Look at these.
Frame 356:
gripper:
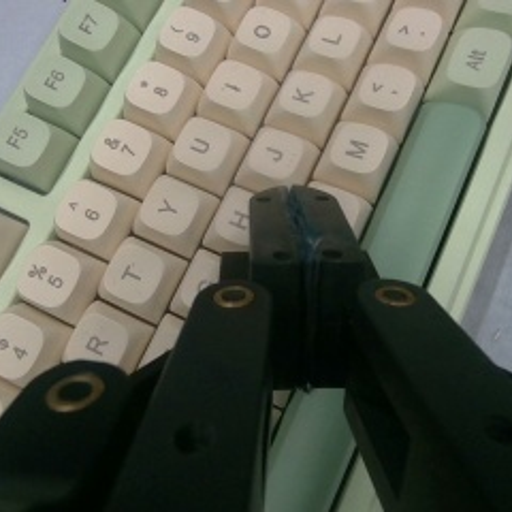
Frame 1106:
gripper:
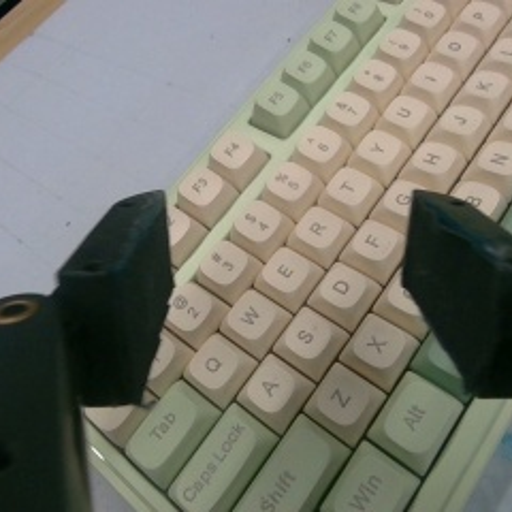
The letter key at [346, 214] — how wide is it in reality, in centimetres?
1.7
